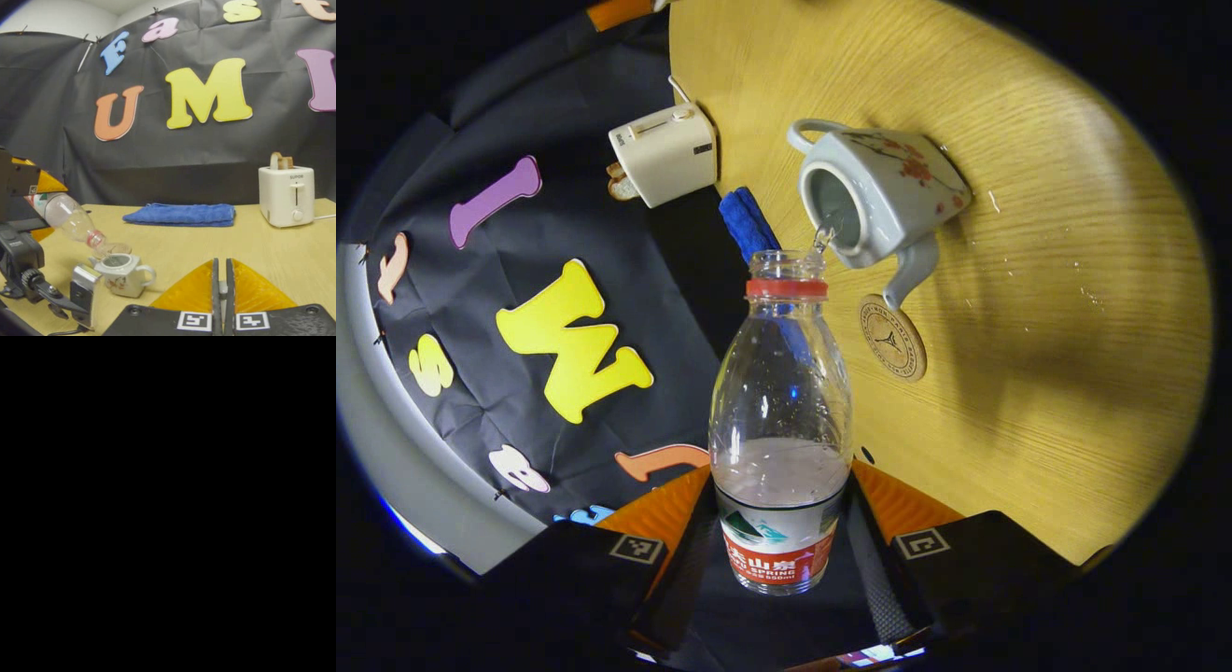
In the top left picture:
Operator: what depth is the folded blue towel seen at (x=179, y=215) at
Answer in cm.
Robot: 58.8
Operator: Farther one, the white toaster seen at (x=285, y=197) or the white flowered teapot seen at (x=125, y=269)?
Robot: white toaster
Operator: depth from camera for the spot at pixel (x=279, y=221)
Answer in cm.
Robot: 40.9
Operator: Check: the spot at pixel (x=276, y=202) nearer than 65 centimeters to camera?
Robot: Yes
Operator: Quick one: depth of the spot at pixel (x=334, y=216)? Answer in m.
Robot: 0.379
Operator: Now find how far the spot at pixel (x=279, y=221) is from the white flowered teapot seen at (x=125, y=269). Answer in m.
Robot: 0.385
